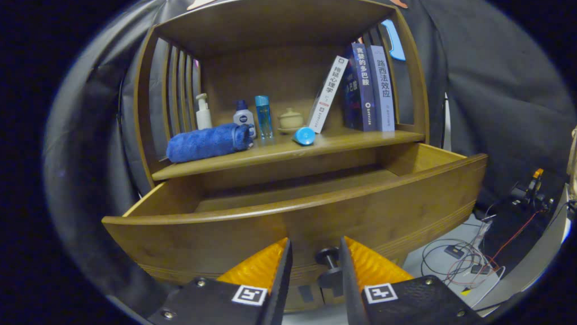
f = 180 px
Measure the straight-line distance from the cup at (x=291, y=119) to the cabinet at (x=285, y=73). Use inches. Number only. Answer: 8.8
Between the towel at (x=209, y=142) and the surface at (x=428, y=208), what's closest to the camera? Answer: surface at (x=428, y=208)
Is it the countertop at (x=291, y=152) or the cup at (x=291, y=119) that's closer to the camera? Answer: countertop
